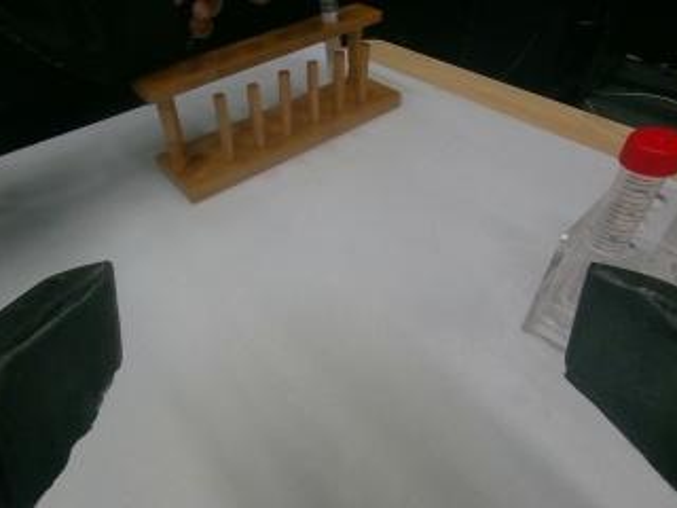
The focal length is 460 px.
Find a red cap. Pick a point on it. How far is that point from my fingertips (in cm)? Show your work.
Where the fingertips would meet: at (331, 280), depth ~ 11.2 cm
Red cap: at (656, 149), depth ~ 17.4 cm
Ahead = object depth - fingertip depth = 17.4 - 11.2 = 6.2 cm
Right of the fingertips ~ 12.9 cm
Down from the fingertips ~ -4.6 cm
Straight-line distance = sqrt(ahead**2 + right**2 + down**2) = sqrt(6.2**2 + 12.9**2 + (-4.6)**2) = 15.0 cm
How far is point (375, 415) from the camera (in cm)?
23.7
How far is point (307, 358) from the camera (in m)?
0.27
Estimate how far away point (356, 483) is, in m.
0.21
